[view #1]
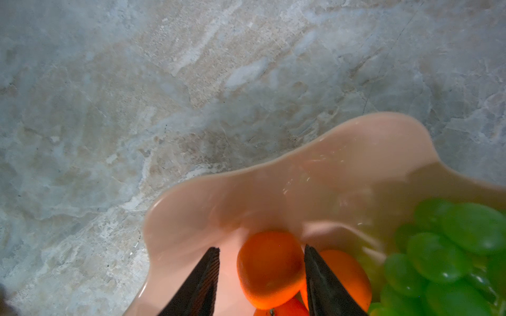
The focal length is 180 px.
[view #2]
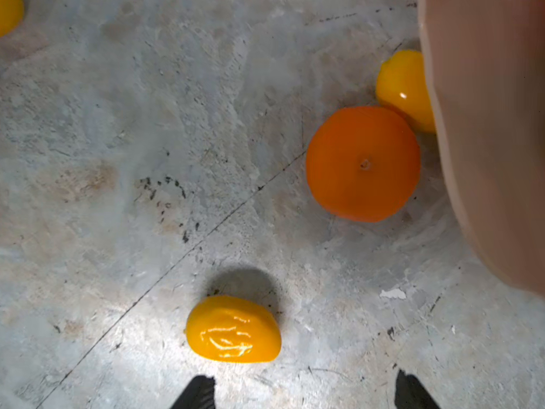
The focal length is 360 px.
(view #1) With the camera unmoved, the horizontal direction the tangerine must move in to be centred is left.
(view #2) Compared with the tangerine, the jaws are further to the left in the image.
